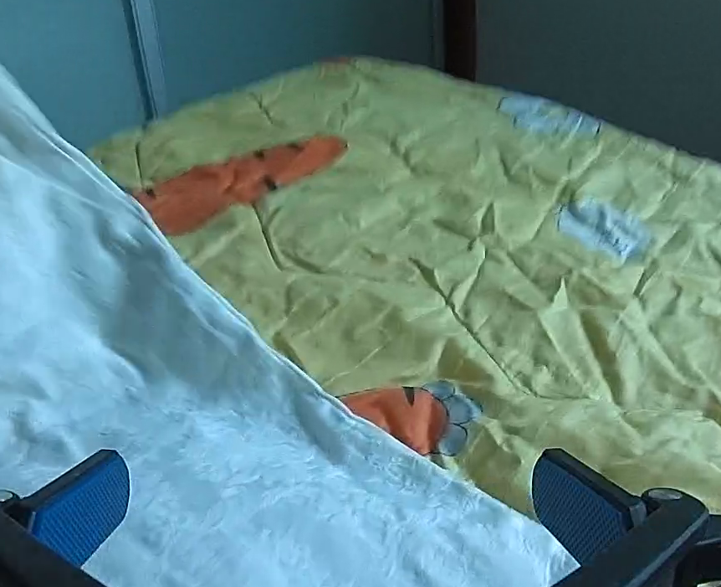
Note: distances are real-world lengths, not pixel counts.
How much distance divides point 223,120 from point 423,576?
0.499 m

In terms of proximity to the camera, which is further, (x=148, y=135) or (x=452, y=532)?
(x=148, y=135)

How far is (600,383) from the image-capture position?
290mm

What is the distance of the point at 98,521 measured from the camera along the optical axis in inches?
4.35

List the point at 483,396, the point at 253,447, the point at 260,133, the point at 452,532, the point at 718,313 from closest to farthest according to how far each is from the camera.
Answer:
the point at 452,532 < the point at 253,447 < the point at 483,396 < the point at 718,313 < the point at 260,133

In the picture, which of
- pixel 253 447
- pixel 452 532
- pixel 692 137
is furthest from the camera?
pixel 692 137

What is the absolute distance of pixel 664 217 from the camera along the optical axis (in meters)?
0.416

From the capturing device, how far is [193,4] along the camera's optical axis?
0.949m

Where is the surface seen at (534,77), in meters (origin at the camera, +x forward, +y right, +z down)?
(1.396, 0.416, -0.514)

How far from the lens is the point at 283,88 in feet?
2.145

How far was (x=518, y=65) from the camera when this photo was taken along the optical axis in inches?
55.55

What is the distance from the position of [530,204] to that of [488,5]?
1158mm

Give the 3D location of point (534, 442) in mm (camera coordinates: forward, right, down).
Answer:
(264, 77, 65)

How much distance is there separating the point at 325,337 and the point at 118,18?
0.778 m

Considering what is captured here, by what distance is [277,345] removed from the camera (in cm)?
32.7

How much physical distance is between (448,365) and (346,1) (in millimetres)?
1100

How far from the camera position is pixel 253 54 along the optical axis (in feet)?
3.567

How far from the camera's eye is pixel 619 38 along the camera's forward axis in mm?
1185

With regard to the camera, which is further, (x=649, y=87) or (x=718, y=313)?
(x=649, y=87)

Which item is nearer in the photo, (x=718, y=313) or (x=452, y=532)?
(x=452, y=532)

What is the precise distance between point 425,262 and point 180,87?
0.776 m

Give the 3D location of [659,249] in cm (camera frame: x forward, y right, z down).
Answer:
(38.3, 19.9, -3.0)

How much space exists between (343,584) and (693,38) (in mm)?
1252
